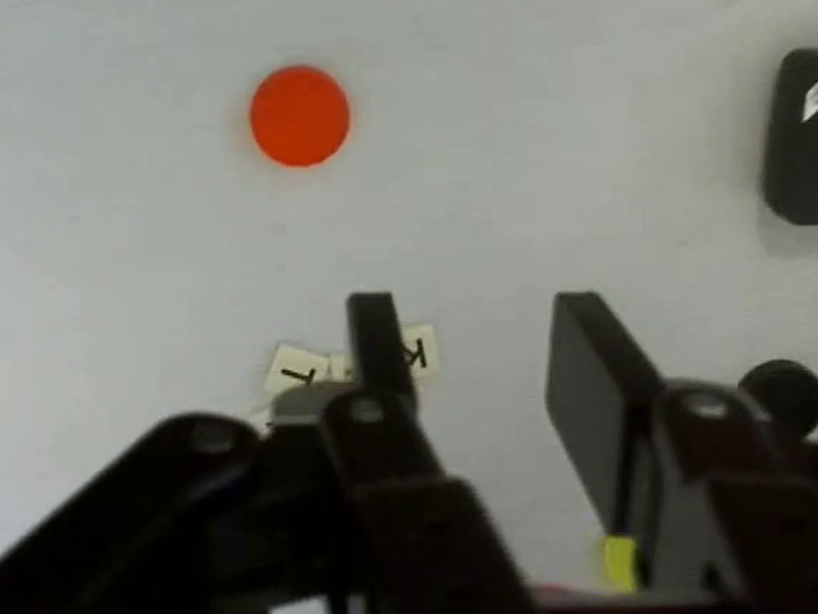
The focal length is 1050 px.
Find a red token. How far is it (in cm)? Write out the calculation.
Position in the image: (295, 110)
Opposite edges: (249, 116), (349, 116)
Apparent span = 349 − 249 = 100 px
Real span ≈ 3.2 cm
Distance = focal length × real span ÷ apparent span = 1050 × 3.2 ÷ 100 = 33.6 cm
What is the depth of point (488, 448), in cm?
38.6
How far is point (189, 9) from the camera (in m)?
0.328
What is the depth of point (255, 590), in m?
0.120
